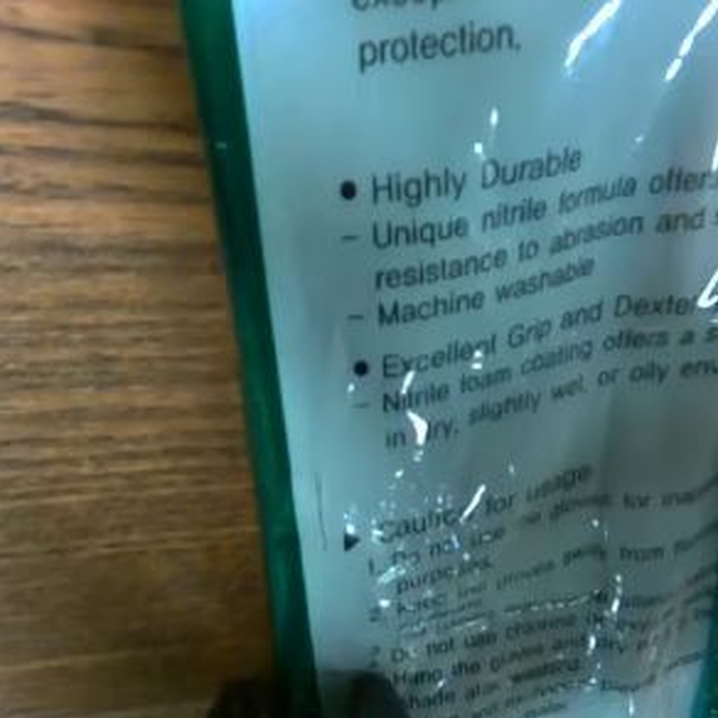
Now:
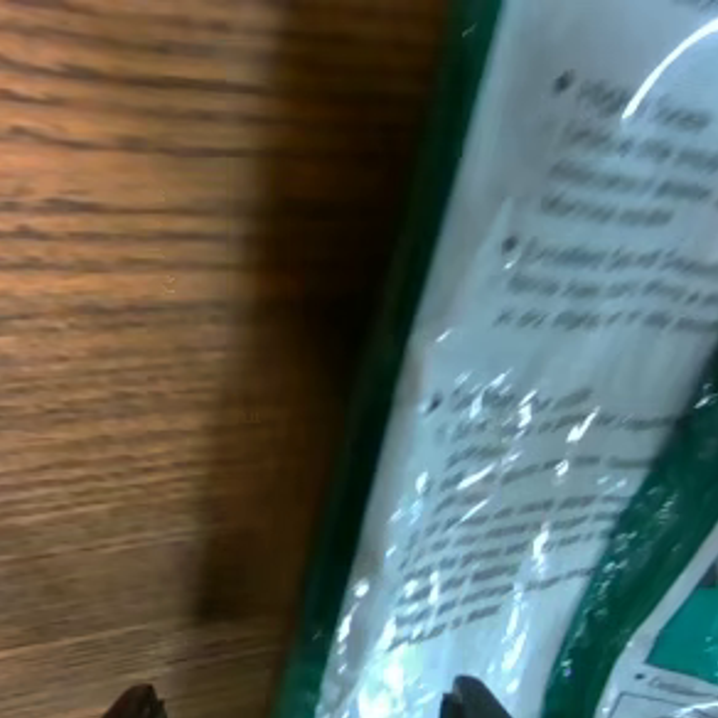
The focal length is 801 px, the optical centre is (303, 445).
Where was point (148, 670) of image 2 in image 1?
[138, 708]
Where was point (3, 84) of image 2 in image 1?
out of view
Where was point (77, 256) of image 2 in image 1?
[43, 190]
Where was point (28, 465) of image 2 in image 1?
out of view
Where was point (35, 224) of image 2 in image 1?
out of view
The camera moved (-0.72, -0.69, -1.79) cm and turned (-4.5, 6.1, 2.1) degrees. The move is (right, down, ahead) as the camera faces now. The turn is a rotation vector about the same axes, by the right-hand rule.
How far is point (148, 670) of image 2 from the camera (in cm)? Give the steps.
Same point in image 1: (138, 708)
Lens distortion: small
Corrected for the turn = (138, 708) rotated by (4.5, -6.1, -2.1) degrees = (60, 653)
Shift in x = 60 - 148 = -88 px
Pixels from centre = 60 - 303 = -243 px
Depth = (focal length × move right - pixels from centre × move ahead) / shift = (801 × (-0.72) - (-243) × (-1.79)) / (-88) = (-576.72 - 434.97) / (-88) = -1011.69 / (-88) = 11.5 cm
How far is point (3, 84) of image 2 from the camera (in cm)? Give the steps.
Same point in image 1: out of view, so can't triangulate
Estimated depth ≈ 7.3 cm
